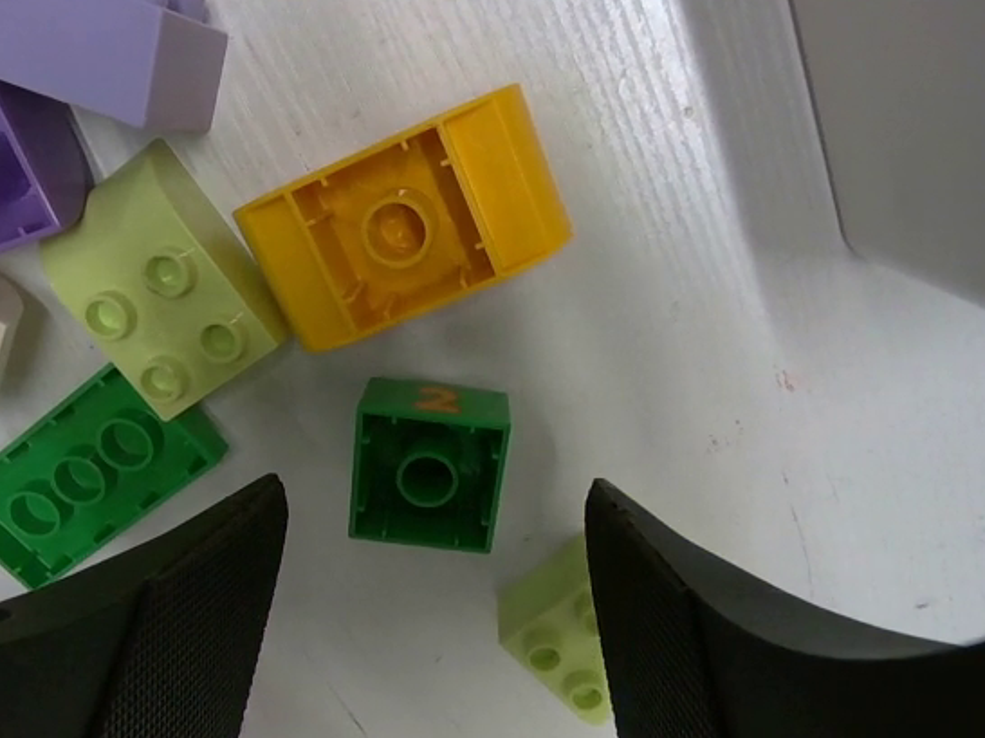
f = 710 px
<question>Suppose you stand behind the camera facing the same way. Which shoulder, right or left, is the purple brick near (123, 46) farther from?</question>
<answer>Right.</answer>
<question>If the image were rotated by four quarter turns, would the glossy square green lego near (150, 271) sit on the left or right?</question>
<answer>Left.</answer>
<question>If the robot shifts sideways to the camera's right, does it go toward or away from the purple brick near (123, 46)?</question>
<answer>Away from.</answer>
